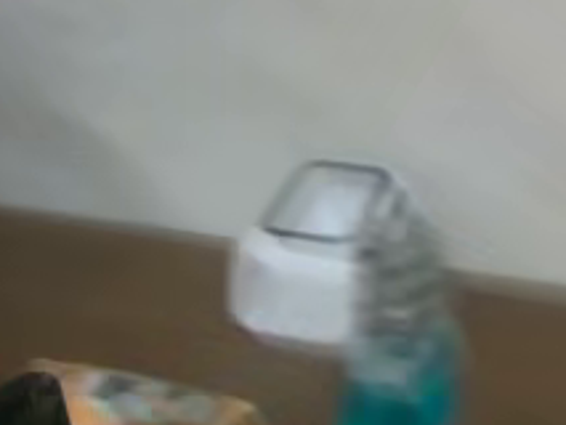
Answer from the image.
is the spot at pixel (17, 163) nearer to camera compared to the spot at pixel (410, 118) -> No
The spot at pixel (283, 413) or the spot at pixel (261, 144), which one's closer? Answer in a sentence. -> Comparing the spot at pixel (261, 144) with the spot at pixel (283, 413), the nearer to the camera is the spot at pixel (283, 413).
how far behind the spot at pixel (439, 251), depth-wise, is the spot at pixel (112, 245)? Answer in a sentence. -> The extra depth of the spot at pixel (112, 245) over the spot at pixel (439, 251) is 4.3 inches.
